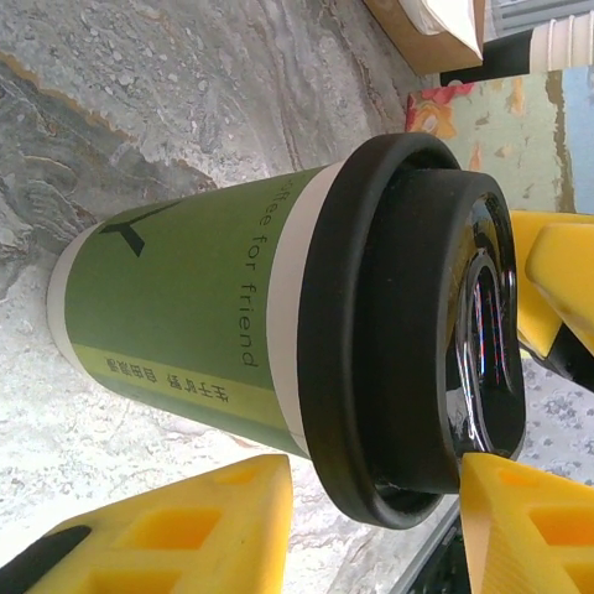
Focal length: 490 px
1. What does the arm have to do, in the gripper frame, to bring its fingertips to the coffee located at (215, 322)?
3.5 centimeters to the left; 2.1 centimeters up; 2.4 centimeters forward.
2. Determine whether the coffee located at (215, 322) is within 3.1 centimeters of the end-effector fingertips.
Nope.
